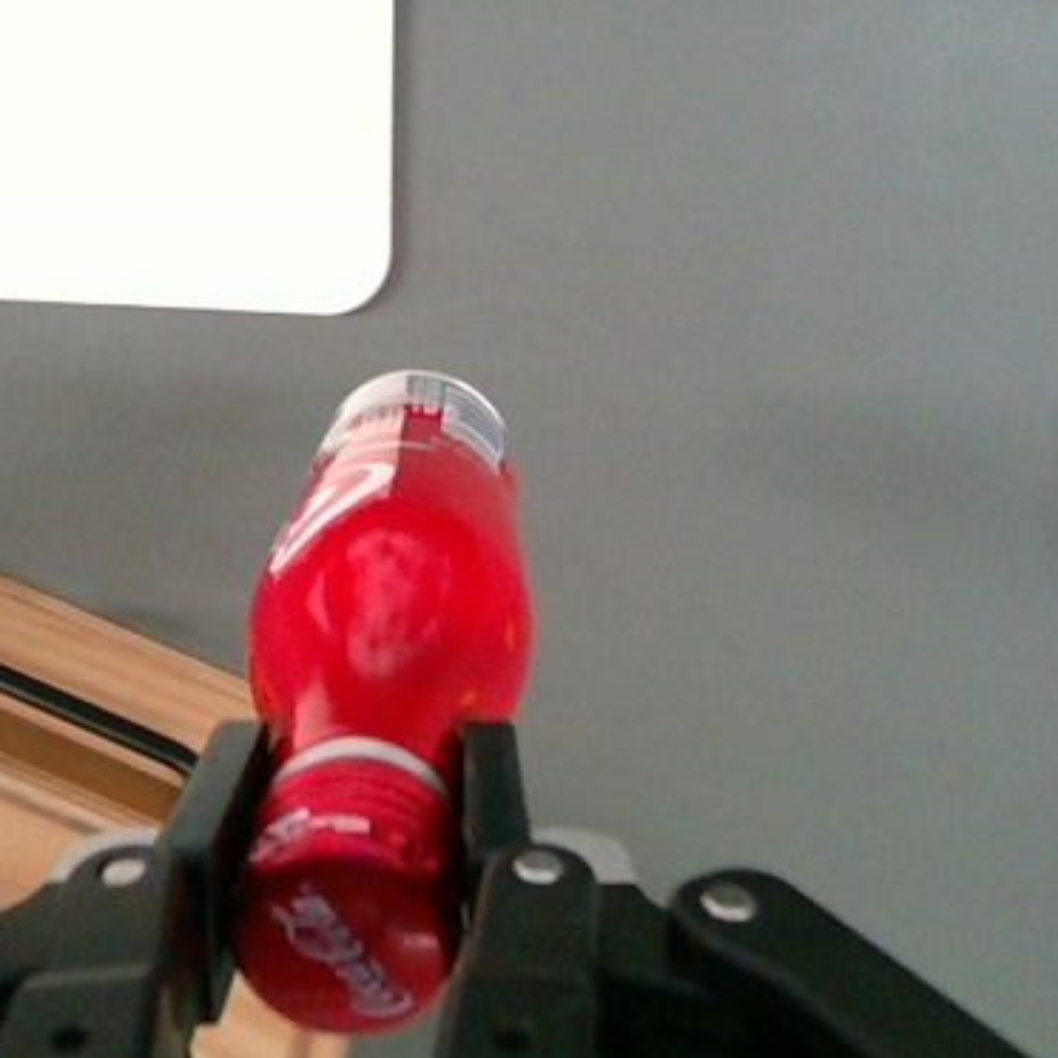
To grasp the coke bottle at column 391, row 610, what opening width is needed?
I'd put it at 3.9 cm.
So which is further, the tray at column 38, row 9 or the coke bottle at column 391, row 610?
I'd go with the tray.
